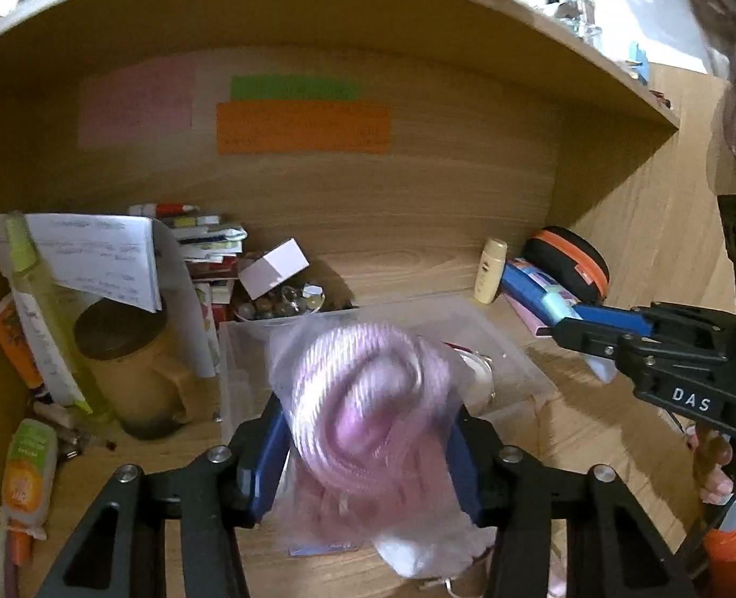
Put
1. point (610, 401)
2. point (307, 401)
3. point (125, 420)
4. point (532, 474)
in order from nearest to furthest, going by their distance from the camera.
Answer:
point (532, 474) < point (307, 401) < point (125, 420) < point (610, 401)

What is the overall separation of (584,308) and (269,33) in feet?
1.227

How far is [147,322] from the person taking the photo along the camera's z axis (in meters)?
0.212

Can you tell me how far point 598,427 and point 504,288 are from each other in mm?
267

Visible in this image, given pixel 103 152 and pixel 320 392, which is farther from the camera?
pixel 103 152

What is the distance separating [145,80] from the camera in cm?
23.7

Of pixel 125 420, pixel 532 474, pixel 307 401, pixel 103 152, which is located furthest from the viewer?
pixel 103 152

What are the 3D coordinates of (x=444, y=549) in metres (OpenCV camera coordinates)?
(0.049, 0.158, 0.160)

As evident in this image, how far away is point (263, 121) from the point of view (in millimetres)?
317

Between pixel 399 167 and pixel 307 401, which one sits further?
pixel 399 167

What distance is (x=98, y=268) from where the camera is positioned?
175 mm

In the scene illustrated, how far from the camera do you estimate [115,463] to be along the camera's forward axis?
20.3 cm

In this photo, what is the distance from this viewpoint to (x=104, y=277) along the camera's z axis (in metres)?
0.180

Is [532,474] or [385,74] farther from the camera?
[385,74]

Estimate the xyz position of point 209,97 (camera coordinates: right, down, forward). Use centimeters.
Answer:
(-17.2, -22.2, 28.0)

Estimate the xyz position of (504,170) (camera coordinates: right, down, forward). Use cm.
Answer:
(21.1, -19.9, 45.0)

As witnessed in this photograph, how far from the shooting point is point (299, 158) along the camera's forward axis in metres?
0.353

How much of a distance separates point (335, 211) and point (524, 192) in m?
0.317

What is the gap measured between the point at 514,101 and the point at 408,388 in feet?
1.593

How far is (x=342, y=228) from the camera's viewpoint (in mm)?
417

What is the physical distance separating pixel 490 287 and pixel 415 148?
0.237 meters

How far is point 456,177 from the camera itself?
432 mm

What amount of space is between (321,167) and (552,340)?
398 mm
